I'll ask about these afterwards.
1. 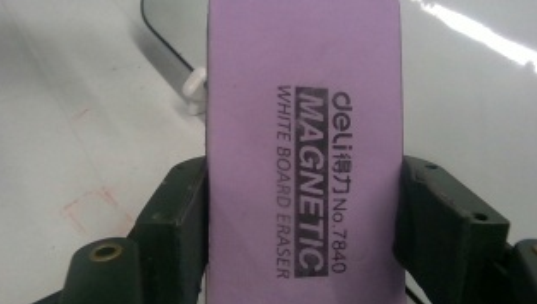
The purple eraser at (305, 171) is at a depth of 9.2 centimeters.
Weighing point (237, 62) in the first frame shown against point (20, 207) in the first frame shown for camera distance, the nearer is point (237, 62) in the first frame shown.
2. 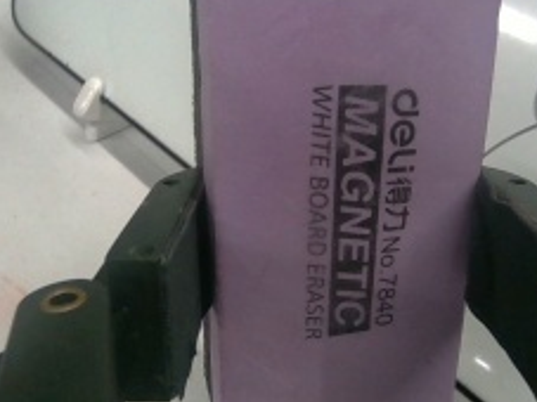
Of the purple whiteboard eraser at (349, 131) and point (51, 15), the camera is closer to the purple whiteboard eraser at (349, 131).
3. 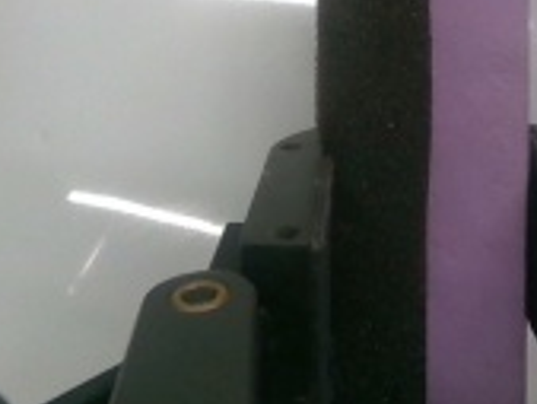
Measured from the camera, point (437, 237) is 9.1 centimeters away.
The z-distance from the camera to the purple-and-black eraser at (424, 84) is 8.9 centimeters.
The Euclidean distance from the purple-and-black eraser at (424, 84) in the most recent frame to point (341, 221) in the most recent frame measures 2.1 centimeters.
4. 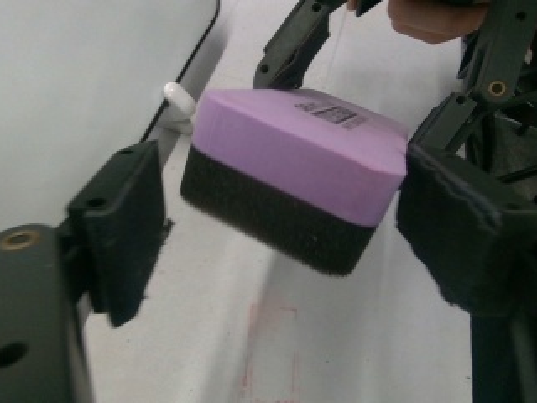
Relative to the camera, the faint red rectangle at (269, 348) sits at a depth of 17.8 centimeters.
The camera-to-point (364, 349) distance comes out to 18.3 centimeters.
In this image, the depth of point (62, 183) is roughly 15.8 centimeters.
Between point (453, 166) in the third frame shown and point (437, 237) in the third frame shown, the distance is 1.0 centimeters.
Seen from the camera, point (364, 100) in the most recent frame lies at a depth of 27.7 centimeters.
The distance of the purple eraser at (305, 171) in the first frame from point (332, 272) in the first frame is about 2.6 centimeters.
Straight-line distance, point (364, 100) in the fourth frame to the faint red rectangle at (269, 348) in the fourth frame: 19.3 centimeters.
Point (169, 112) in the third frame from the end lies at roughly 24.8 centimeters from the camera.
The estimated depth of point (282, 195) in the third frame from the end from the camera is 8.4 centimeters.
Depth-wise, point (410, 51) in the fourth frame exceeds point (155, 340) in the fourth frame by 14.0 centimeters.
